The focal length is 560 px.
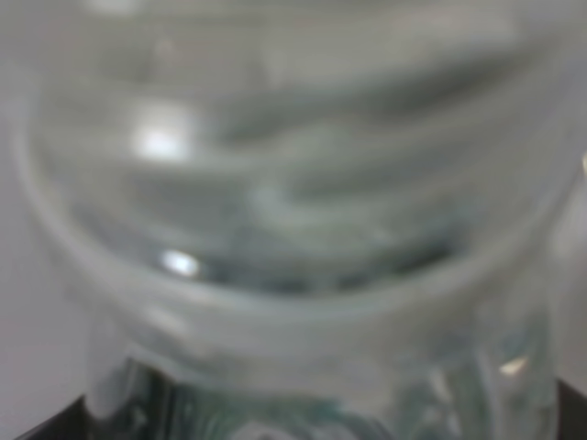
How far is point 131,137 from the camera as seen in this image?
0.24m

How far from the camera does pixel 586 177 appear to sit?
25.0cm
